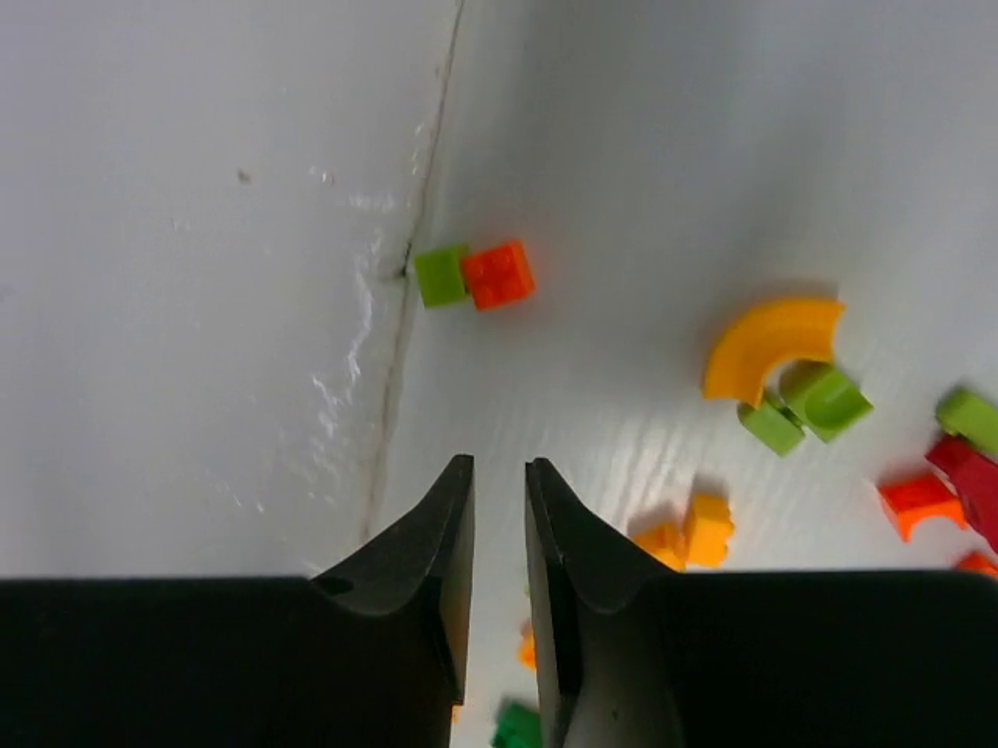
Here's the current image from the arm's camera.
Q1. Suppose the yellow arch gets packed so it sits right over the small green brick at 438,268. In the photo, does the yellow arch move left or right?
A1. left

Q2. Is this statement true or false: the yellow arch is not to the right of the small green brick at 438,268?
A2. false

